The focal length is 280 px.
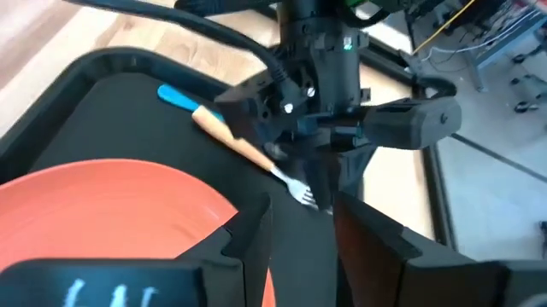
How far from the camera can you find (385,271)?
0.064 metres

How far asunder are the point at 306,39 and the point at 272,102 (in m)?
0.052

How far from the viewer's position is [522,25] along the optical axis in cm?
252.1

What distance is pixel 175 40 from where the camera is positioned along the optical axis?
14.55 inches

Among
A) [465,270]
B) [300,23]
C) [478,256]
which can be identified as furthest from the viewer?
[478,256]

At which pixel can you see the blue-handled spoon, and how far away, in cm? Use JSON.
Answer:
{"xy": [178, 98], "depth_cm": 32.3}

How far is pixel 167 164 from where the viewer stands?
0.932ft

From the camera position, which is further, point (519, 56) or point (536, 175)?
point (519, 56)

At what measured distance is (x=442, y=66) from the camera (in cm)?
266.0

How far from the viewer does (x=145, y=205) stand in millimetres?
249

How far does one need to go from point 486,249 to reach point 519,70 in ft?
9.607

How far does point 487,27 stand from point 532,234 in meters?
2.157

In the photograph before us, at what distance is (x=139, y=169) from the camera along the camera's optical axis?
0.242 meters

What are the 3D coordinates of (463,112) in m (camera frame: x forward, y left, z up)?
(2.391, -1.651, 0.371)

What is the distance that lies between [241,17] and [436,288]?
478 millimetres

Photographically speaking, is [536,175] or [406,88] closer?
[406,88]

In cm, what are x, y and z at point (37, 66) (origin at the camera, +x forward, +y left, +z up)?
(28.0, 24.5, 9.1)

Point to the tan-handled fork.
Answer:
[229,135]

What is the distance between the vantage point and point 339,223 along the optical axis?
0.312ft
